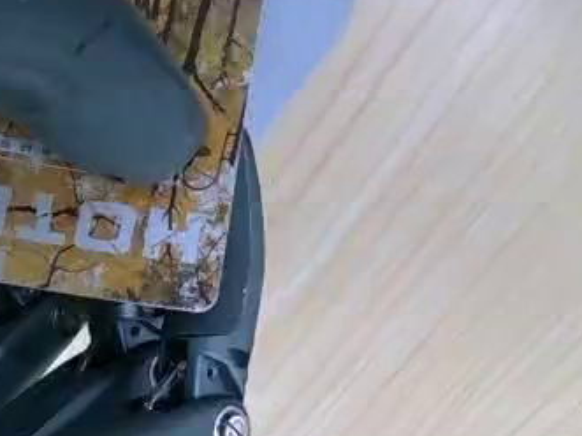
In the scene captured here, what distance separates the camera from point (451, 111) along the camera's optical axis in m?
0.233

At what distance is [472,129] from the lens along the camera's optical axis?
23.8cm

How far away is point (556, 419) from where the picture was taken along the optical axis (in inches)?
11.35

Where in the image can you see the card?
(46,220)

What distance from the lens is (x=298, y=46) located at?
18.9 cm

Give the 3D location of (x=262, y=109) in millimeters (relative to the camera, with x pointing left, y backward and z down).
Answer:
(8, -192, -27)

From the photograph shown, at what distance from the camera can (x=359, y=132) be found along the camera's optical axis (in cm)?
22.6

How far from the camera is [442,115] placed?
0.765ft

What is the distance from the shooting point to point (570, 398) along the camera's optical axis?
0.942 ft

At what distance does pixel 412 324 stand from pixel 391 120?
0.226 ft

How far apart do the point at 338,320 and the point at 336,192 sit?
0.043 m

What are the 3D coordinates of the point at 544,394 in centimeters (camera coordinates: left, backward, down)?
(-8.9, -28.3, 6.4)

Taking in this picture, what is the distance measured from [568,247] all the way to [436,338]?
2.06 inches

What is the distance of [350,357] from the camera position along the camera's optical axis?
251 millimetres

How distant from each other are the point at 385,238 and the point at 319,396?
2.25 inches
